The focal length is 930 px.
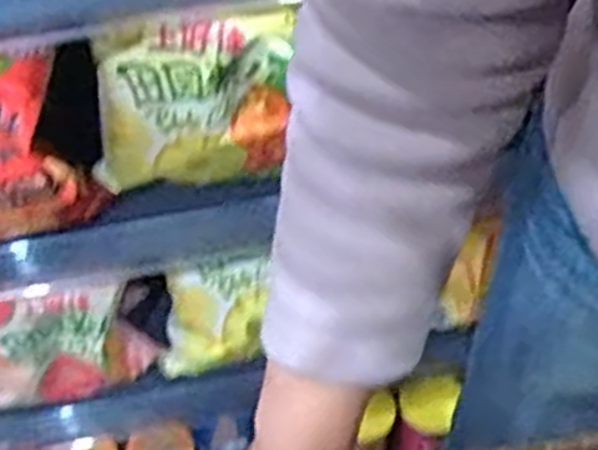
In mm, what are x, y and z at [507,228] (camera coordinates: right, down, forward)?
(127, 3, 591)

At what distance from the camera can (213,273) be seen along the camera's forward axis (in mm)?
806

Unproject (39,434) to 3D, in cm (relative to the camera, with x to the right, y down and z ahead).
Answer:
(-25.2, 20.3, 87.4)

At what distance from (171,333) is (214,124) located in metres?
0.305

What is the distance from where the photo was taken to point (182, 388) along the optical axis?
0.887 meters

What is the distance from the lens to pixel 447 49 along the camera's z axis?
15.29 inches

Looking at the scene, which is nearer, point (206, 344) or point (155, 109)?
point (155, 109)

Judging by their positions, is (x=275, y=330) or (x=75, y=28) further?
(x=75, y=28)

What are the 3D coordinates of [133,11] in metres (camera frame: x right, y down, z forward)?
(-0.096, -0.124, 0.546)

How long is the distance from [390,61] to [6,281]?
41.4 centimetres

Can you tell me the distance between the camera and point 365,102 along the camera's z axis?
40.4 centimetres

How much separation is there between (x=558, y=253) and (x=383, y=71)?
211mm

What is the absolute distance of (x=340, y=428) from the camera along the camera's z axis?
0.462 metres

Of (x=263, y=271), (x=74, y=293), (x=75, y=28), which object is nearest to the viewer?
(x=75, y=28)

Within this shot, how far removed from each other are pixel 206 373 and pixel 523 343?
1.177 feet

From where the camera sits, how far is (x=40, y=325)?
74.9 centimetres

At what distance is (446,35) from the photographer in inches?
15.26

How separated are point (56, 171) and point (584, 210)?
0.327m

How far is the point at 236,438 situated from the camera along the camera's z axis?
3.064 ft

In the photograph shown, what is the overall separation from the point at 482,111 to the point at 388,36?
50 mm

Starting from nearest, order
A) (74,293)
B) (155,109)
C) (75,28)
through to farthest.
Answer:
(75,28) → (155,109) → (74,293)

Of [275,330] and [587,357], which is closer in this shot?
[275,330]

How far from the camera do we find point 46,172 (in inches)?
23.57
